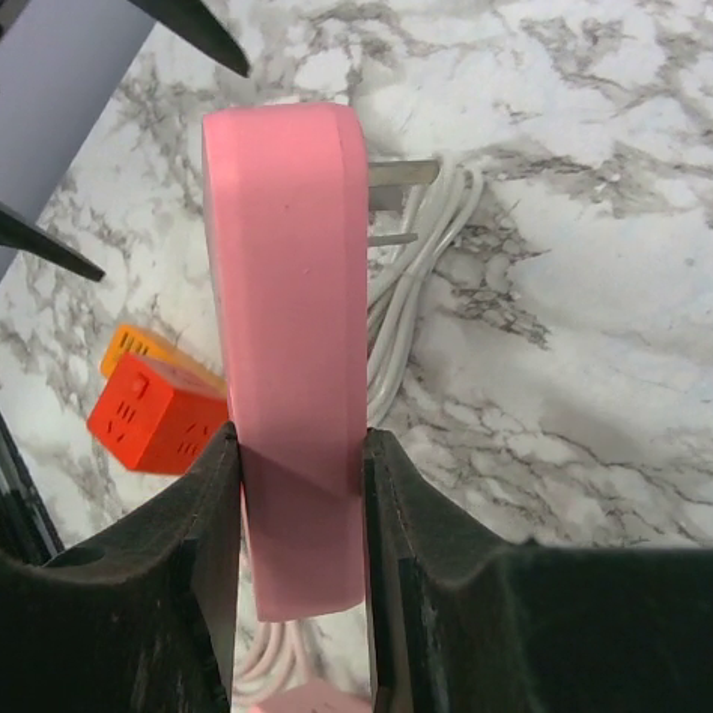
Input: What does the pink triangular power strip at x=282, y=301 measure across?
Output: Approximately 3.1 centimetres.
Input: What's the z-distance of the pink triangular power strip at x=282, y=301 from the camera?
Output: Approximately 11.9 centimetres.
